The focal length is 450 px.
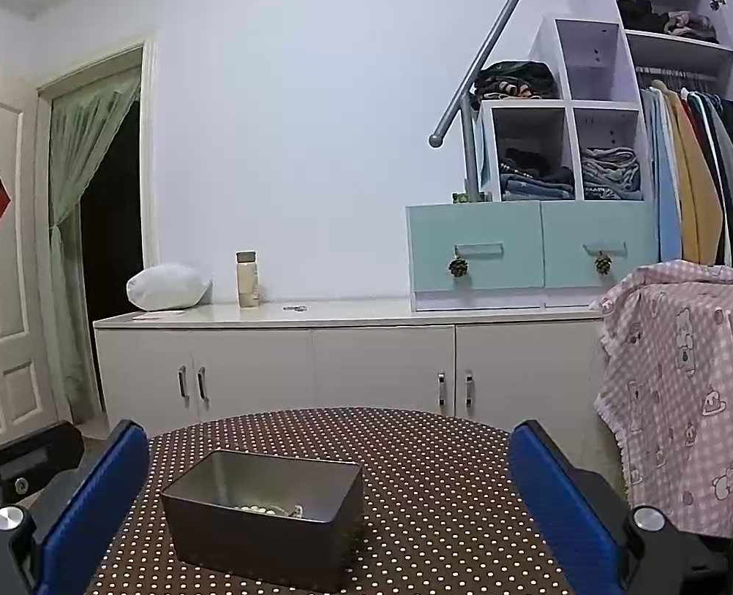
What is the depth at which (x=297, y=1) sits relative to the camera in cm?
153.6

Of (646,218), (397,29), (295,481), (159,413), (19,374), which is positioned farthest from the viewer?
(19,374)

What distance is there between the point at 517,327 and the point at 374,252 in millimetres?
646

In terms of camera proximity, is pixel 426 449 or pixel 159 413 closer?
pixel 426 449

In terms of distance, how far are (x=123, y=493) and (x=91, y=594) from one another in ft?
0.893

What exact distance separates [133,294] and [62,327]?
101.3 cm

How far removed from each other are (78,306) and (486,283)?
2272 mm

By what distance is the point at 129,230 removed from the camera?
2.174 metres

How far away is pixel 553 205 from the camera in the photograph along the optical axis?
114.3 cm

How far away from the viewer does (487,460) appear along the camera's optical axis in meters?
0.479

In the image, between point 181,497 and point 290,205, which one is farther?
point 290,205

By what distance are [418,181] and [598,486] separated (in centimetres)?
151.6

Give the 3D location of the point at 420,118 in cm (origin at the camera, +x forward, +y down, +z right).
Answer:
(150.8, -63.1, 20.0)

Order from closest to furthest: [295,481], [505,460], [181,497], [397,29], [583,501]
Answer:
[583,501] < [181,497] < [295,481] < [505,460] < [397,29]

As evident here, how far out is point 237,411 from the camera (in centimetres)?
124.0

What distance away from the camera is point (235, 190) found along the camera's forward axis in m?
1.656

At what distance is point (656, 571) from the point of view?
0.058m

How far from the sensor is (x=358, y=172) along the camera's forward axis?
156.5 centimetres

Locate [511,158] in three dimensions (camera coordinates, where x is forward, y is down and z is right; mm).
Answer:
(1266, -411, 439)

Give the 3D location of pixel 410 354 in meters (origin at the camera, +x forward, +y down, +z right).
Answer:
(1.145, 0.145, 0.111)

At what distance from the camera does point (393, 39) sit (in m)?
1.492

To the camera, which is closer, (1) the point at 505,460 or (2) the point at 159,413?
(1) the point at 505,460

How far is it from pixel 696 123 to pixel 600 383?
0.815m
